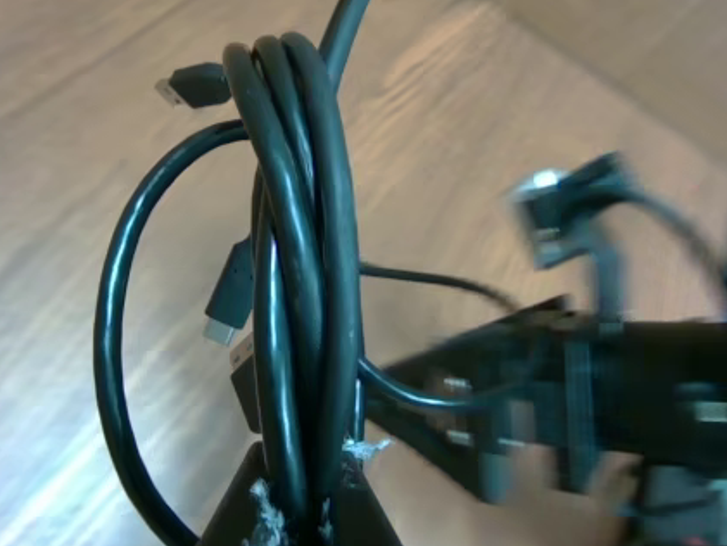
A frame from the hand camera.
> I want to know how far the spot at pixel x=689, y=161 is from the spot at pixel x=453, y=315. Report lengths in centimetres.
44.3 cm
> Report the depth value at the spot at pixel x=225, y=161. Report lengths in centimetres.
46.9 cm
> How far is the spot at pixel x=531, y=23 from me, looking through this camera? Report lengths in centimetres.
72.7 cm
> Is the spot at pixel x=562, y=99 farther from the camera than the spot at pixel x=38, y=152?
yes
